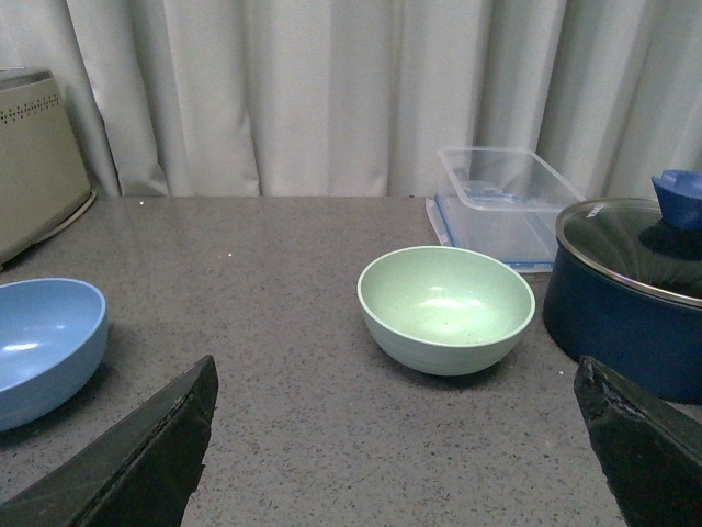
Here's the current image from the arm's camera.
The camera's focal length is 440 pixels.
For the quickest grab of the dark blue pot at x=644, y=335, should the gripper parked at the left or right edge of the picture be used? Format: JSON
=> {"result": "right"}
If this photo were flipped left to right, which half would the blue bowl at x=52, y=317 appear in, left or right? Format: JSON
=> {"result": "right"}
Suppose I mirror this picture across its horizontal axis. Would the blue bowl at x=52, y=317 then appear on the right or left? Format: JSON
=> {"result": "left"}
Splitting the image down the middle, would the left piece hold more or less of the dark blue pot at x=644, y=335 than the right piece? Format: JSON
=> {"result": "less"}
